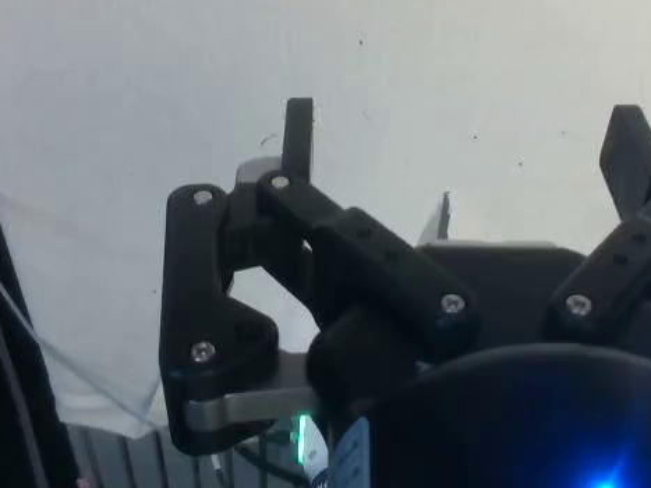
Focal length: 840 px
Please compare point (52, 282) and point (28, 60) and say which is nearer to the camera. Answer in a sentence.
Comparing point (52, 282) and point (28, 60), the smaller distance from the camera belongs to point (28, 60).
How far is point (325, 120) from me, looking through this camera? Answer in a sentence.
Point (325, 120) appears at a camera distance of 64.7 cm.
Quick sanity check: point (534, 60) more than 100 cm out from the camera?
Nope.
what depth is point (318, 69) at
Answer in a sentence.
The distance from the camera to point (318, 69) is 61.5 cm.
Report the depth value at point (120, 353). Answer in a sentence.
From the viewpoint of this photo, point (120, 353) is 87.2 cm away.
